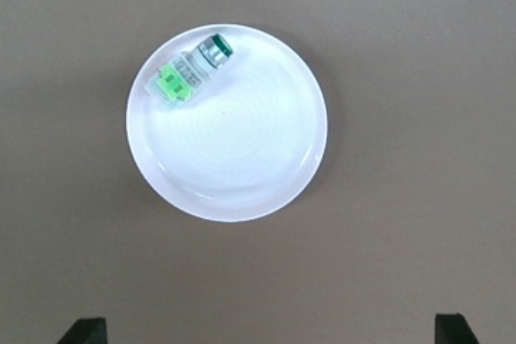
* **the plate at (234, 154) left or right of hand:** left
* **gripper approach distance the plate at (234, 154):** 0.36 meters
